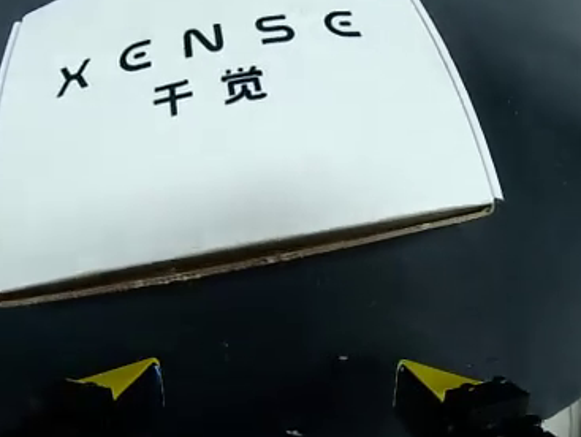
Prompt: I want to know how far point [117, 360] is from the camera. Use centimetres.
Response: 12.1

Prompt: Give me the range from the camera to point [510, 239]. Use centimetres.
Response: 14.6

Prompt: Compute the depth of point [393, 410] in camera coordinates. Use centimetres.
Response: 12.7

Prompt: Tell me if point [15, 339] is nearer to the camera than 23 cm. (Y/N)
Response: Y

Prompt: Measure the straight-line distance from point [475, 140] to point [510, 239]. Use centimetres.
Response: 6.8

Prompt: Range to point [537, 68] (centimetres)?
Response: 17.3

